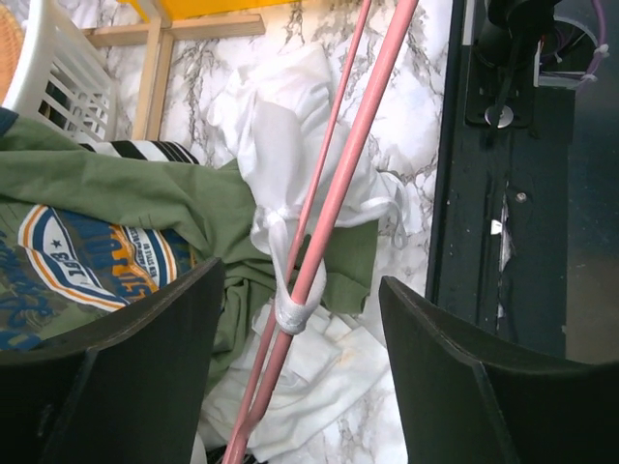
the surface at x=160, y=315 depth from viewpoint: 98 mm.
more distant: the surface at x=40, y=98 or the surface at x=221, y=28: The surface at x=221, y=28.
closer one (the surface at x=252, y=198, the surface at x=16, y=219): The surface at x=16, y=219.
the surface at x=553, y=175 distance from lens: 402 mm.
